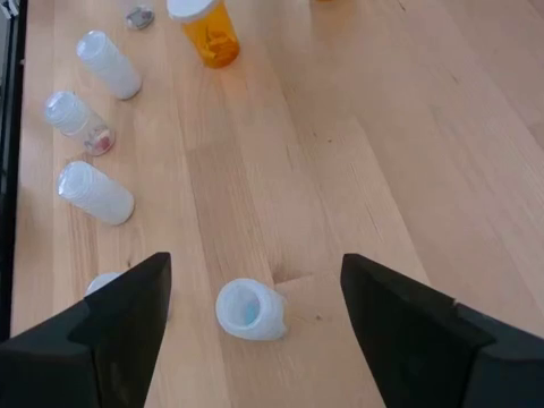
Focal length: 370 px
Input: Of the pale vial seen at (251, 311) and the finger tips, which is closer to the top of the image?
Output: the finger tips
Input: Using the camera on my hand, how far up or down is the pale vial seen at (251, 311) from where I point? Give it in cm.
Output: down: 6.9
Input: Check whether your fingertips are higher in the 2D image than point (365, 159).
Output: no
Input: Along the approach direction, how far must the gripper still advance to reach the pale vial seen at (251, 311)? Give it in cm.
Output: 7.1
